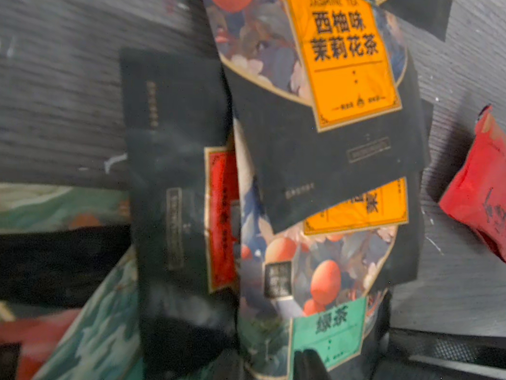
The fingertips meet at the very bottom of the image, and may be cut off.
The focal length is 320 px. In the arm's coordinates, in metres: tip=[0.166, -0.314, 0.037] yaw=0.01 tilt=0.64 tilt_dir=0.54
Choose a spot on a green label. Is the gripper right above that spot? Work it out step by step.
Green label: at (330, 324)
Going straight down, the gripper lands at: (259, 371)
Gap right in the image ≈ 0.027 m
Gap up in the image ≈ 0.007 m
Image right, in the arm's axes = (cos(yaw), sin(yaw)) = (cos(0.01), sin(0.01)) = (1.000, 0.010)
Image up, in the arm's axes = (-sin(yaw), cos(yaw)) = (-0.010, 1.000)
Move = gap right · image right + gap up · image up = 0.027 · (1.000, 0.010) + 0.007 · (-0.010, 1.000) = (0.027, 0.007) m
Goal = tip + move = (0.166, -0.314) + (0.027, 0.007) = (0.193, -0.307) m
Distance to move = √(0.027² + 0.007²) = 0.028 m
Lined up (within 0.02 m)? 0.028 ≥ 0.02, so no
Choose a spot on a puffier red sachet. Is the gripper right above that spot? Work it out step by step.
Puffier red sachet: at (498, 194)
Going straight down, the gripper lands at: (259, 371)
Gap right in the image ≈ 0.157 m
Gap up in the image ≈ 0.034 m
Image right, in the arm's axes = (cos(yaw), sin(yaw)) = (cos(0.01), sin(0.01)) = (1.000, 0.010)
Image up, in the arm's axes = (-sin(yaw), cos(yaw)) = (-0.010, 1.000)
Move = gap right · image right + gap up · image up = 0.157 · (1.000, 0.010) + 0.034 · (-0.010, 1.000) = (0.157, 0.036) m
Goal = tip + move = (0.166, -0.314) + (0.157, 0.036) = (0.323, -0.278) m
Distance to move = √(0.157² + 0.036²) = 0.161 m
Lined up (within 0.02 m)? 0.161 ≥ 0.02, so no
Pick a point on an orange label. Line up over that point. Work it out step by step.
Orange label: at (342, 45)
Going straight down, the gripper lands at: (259, 371)
Gap right in the image ≈ 0.030 m
Gap up in the image ≈ 0.090 m
Image right, in the arm's axes = (cos(yaw), sin(yaw)) = (cos(0.01), sin(0.01)) = (1.000, 0.010)
Image up, in the arm's axes = (-sin(yaw), cos(yaw)) = (-0.010, 1.000)
Move = gap right · image right + gap up · image up = 0.030 · (1.000, 0.010) + 0.090 · (-0.010, 1.000) = (0.029, 0.090) m
Goal = tip + move = (0.166, -0.314) + (0.029, 0.090) = (0.195, -0.224) m
Distance to move = √(0.029² + 0.090²) = 0.095 m
Lined up already (within 0.02 m)? 0.095 ≥ 0.02, so no
